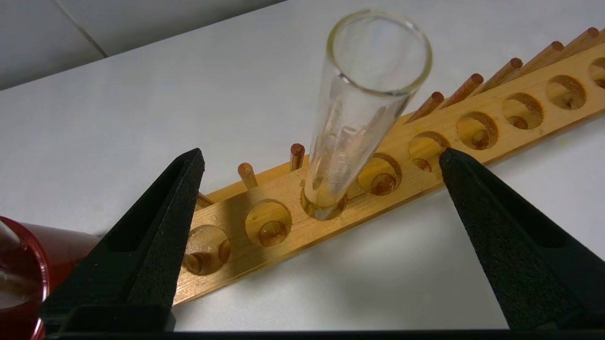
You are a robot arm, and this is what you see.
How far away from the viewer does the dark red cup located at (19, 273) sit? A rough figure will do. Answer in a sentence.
The camera is 12 cm from the dark red cup located at (19, 273).
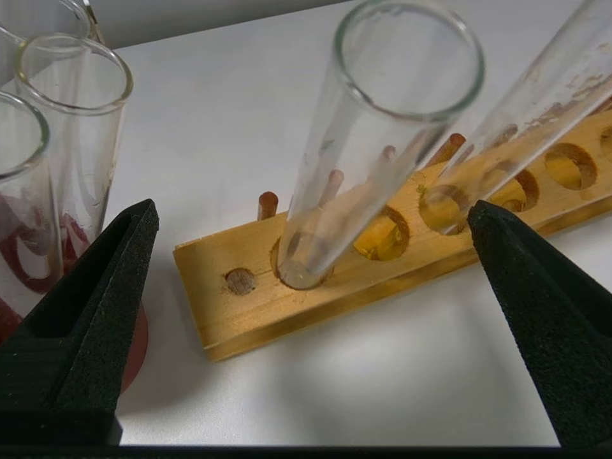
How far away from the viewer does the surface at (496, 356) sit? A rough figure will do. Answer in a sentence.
The camera is 23 cm from the surface at (496, 356).
